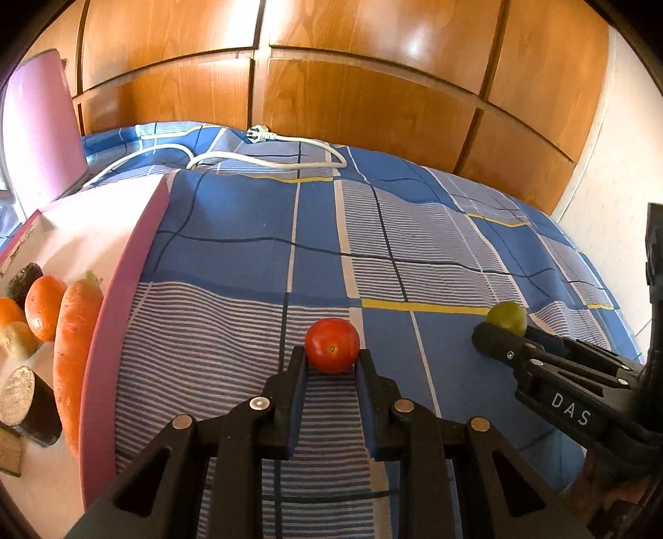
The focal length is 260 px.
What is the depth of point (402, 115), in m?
0.343
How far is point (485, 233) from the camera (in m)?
0.258
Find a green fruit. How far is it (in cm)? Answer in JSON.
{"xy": [507, 315], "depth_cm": 13.5}
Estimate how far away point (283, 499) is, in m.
0.074
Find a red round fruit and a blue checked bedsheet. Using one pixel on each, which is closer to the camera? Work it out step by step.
Red round fruit: at (332, 339), depth ≈ 10.8 cm
Blue checked bedsheet: at (399, 248), depth ≈ 20.6 cm
Depths: 10.8 < 20.6
Closer: red round fruit
